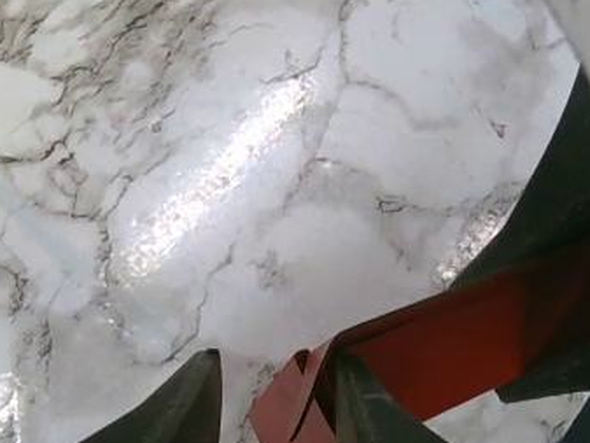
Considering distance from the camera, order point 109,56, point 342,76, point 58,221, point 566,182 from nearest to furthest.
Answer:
point 566,182
point 58,221
point 109,56
point 342,76

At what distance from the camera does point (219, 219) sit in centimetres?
27.4

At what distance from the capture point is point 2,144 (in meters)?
0.26

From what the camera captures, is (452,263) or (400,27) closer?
(452,263)

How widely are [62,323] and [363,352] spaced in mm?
141

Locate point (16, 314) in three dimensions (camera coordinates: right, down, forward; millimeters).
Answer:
(-100, 33, 245)

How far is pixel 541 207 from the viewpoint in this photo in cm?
14.4

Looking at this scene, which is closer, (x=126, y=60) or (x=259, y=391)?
(x=259, y=391)

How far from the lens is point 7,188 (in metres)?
0.26

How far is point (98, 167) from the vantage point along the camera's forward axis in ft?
0.88

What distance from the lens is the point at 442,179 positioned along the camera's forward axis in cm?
30.4

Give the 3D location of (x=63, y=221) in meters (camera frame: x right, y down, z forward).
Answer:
(-0.086, 0.000, 0.258)

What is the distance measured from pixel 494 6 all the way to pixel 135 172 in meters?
0.19

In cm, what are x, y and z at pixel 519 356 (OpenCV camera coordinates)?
(5.4, 3.3, 16.3)

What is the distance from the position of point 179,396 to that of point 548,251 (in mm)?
96

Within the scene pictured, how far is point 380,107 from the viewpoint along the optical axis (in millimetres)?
306

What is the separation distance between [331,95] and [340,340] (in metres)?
0.17

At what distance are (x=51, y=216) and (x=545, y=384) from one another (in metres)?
0.18

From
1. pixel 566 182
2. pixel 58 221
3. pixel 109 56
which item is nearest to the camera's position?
pixel 566 182

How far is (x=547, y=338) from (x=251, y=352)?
0.13 meters

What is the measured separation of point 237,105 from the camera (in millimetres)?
289

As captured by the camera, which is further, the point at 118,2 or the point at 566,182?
the point at 118,2

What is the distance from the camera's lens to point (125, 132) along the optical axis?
27.4 cm
